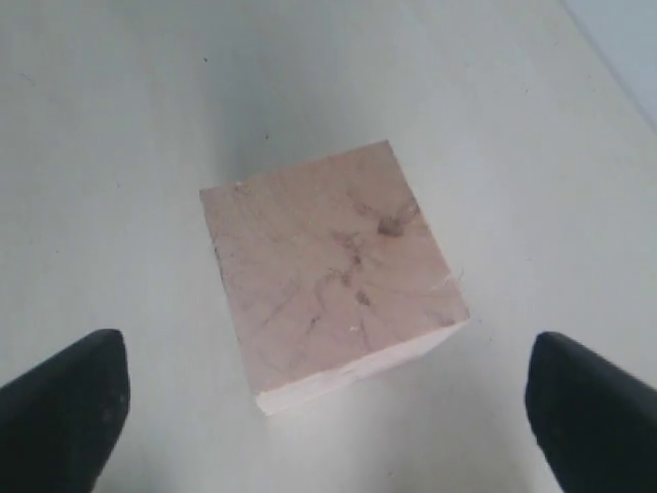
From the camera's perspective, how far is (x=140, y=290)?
0.261 m

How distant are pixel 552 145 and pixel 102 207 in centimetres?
26.6

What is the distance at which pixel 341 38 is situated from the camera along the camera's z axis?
338mm

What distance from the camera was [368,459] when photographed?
0.767 feet

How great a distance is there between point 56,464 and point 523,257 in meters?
0.247

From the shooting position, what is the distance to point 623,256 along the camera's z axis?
0.284 m

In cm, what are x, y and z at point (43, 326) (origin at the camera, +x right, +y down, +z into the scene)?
(-13.9, 4.9, 25.0)

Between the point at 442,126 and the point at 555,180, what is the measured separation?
7.3 cm

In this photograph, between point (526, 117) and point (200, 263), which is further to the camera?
point (526, 117)

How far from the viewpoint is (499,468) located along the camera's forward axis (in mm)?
236

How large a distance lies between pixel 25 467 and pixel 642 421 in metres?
0.099

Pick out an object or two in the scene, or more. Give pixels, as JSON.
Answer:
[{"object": "largest cube", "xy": [335, 269]}]

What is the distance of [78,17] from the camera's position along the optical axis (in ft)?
1.096

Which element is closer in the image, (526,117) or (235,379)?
(235,379)

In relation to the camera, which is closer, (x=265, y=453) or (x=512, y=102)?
(x=265, y=453)

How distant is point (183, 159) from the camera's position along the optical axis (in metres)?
0.294

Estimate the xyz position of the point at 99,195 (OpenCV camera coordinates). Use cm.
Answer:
(-12.6, -1.7, 28.1)

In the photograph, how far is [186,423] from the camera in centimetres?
23.5
